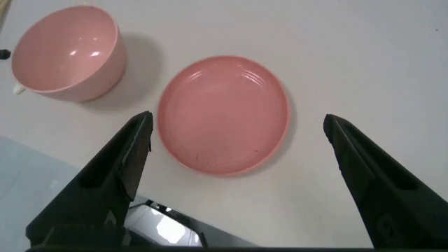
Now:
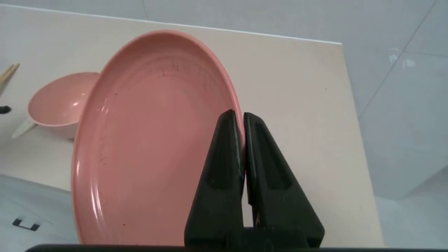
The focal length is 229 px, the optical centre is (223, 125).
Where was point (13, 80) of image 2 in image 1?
[10, 13]
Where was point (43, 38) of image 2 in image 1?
out of view
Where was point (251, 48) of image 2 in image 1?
out of view
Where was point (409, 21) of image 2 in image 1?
out of view
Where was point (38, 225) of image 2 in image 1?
hidden
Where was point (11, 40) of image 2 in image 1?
out of view
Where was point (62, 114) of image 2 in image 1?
[60, 67]
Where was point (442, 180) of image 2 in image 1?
out of view
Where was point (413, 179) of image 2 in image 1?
out of view
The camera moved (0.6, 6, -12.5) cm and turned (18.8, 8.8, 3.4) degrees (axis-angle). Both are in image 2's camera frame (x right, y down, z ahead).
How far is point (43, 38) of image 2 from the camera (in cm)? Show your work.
In image 1: out of view, so can't triangulate
Depth by eye ~ 73.2 cm
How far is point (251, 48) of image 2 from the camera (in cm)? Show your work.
In image 1: out of view, so can't triangulate
Depth by eye ~ 67.4 cm
